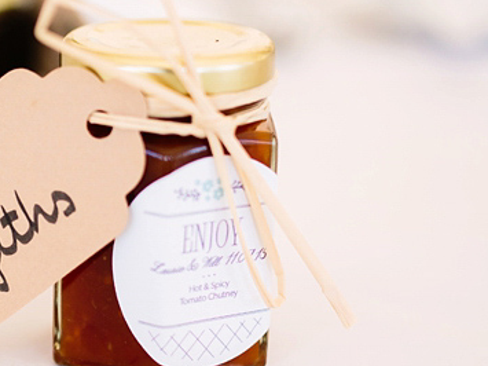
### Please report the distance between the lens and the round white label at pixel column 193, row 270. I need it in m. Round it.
0.28 metres

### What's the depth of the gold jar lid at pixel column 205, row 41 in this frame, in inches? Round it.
11 inches

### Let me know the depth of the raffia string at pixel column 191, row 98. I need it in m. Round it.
0.28 metres

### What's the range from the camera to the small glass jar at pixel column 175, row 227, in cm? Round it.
28 centimetres

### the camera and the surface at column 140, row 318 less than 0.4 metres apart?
yes

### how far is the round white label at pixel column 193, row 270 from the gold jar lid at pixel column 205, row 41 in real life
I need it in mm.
47 millimetres

